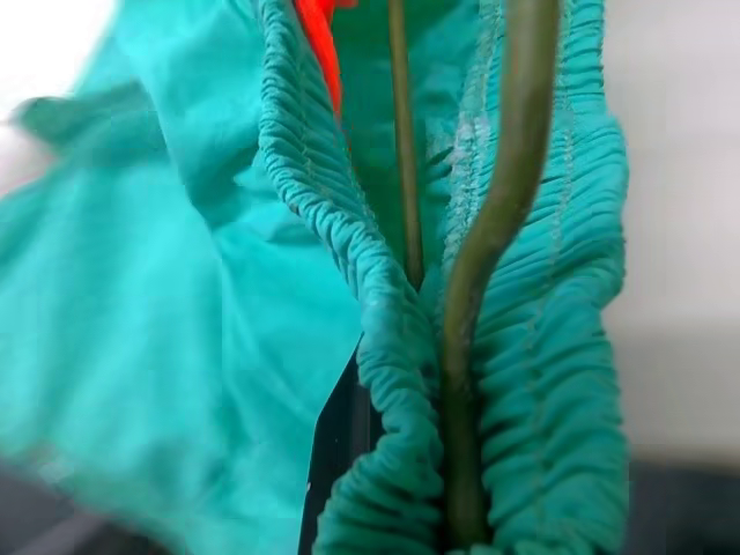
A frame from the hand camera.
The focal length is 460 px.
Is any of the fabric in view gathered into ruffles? Yes, it is.
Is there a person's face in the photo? No, there is no face in the photo.
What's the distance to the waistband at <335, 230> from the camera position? 7.9 centimetres
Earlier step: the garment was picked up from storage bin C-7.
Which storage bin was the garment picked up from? Bin C-7
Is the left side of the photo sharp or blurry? Blurry
